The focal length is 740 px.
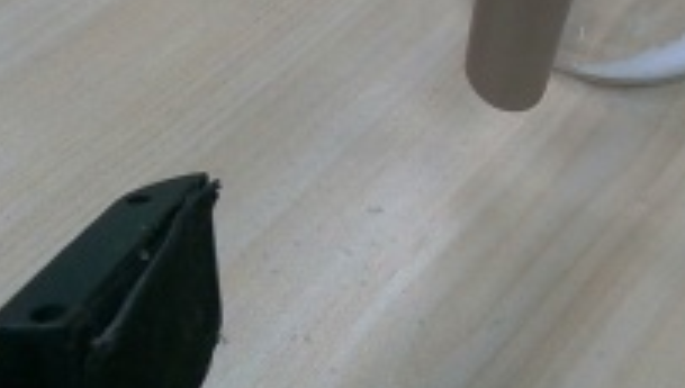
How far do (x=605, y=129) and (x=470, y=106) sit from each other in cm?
3.3

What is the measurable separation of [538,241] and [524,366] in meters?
0.028

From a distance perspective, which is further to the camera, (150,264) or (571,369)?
(571,369)

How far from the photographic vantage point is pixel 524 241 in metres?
0.156

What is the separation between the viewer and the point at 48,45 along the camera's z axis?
7.57 inches

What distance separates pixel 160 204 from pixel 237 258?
69 millimetres

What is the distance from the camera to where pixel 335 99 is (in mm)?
179

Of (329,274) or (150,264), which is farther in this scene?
(329,274)

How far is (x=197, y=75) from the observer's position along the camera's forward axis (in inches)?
7.28

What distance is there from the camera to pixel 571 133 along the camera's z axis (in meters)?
0.171

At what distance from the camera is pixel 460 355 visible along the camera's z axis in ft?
0.469

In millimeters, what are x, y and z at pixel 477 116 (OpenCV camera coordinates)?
(33, -19, 174)

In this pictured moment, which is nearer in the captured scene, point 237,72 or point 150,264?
point 150,264

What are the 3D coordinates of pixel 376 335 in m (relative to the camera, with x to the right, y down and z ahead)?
(0.007, 0.028, 0.146)

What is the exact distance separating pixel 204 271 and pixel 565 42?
0.365ft

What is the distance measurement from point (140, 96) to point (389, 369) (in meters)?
0.090

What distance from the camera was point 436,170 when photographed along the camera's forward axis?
16.7 cm

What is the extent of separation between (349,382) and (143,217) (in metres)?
0.069

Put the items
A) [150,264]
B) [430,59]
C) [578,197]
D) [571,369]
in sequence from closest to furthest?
[150,264] → [571,369] → [578,197] → [430,59]

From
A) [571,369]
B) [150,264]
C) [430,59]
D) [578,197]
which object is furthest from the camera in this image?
[430,59]

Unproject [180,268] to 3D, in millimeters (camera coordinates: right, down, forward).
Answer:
(-18, 9, 88)

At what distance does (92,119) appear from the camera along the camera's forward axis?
0.179m

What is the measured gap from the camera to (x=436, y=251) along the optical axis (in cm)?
15.6
